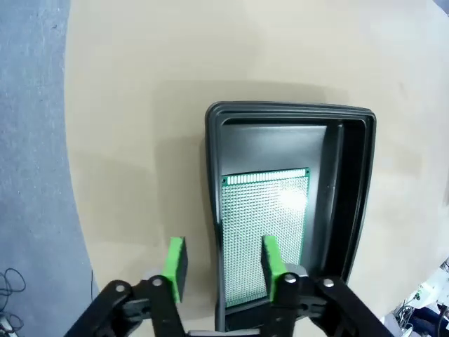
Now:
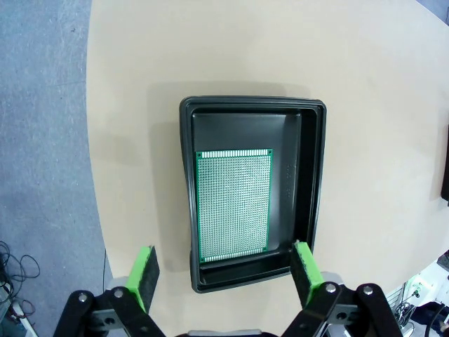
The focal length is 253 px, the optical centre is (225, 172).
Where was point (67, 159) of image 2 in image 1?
[49, 166]
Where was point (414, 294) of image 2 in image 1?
[415, 297]
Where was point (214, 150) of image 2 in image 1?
[242, 174]
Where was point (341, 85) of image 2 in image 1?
[377, 89]
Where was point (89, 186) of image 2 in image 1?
[72, 195]
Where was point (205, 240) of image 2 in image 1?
[230, 281]
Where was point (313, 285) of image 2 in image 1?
on the gripper
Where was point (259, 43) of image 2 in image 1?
[295, 35]
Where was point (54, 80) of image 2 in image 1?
[34, 81]
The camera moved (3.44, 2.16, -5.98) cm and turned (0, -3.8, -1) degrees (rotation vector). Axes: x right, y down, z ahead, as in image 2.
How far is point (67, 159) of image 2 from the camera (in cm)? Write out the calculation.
In image 1: (49, 166)
Lens distortion: too large to triangulate
Estimated depth ≈ 96.4 cm
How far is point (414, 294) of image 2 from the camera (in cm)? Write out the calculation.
In image 1: (415, 297)
Lens distortion: too large to triangulate
Estimated depth ≈ 67.8 cm
